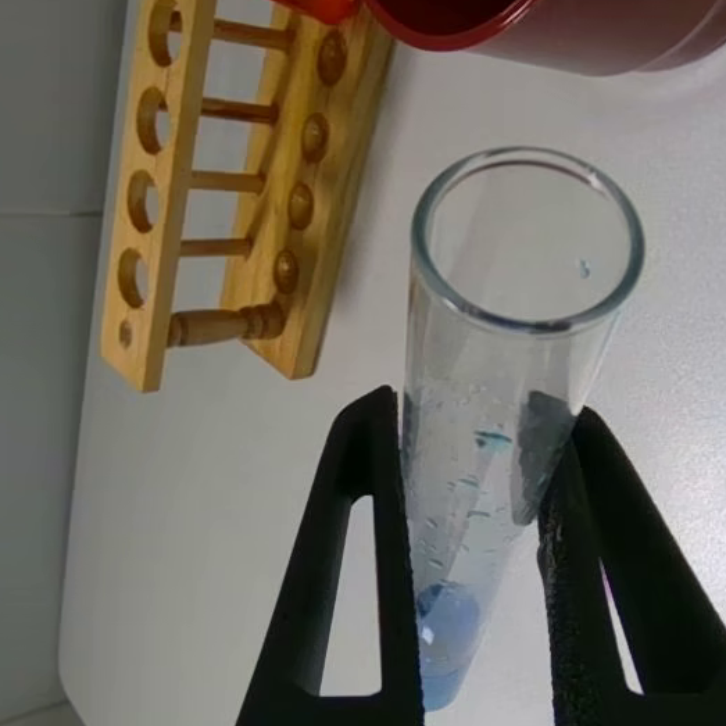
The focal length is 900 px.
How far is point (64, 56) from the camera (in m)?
0.489
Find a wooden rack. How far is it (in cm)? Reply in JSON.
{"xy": [313, 111], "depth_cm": 36.5}
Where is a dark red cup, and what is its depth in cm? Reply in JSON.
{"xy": [578, 14], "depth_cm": 20.0}
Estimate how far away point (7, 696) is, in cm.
70.9
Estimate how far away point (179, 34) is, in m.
0.311
